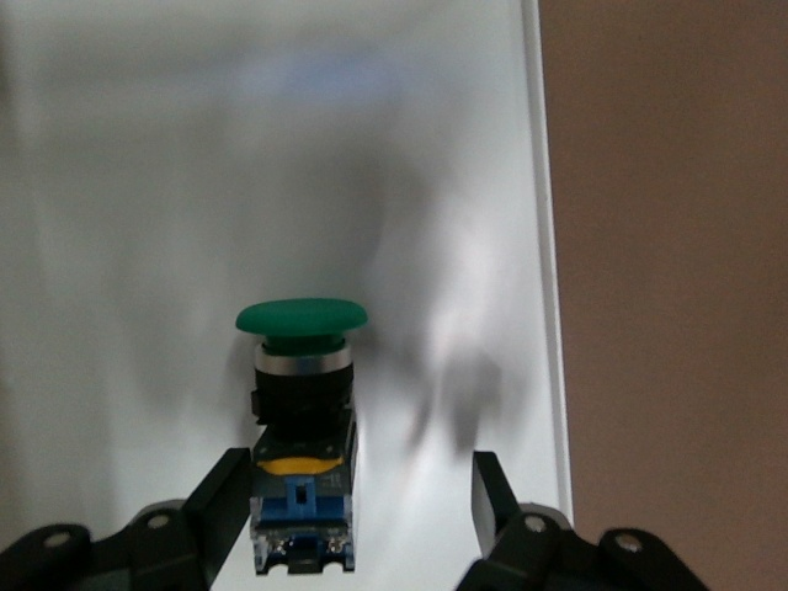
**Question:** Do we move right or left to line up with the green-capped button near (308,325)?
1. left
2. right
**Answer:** 1

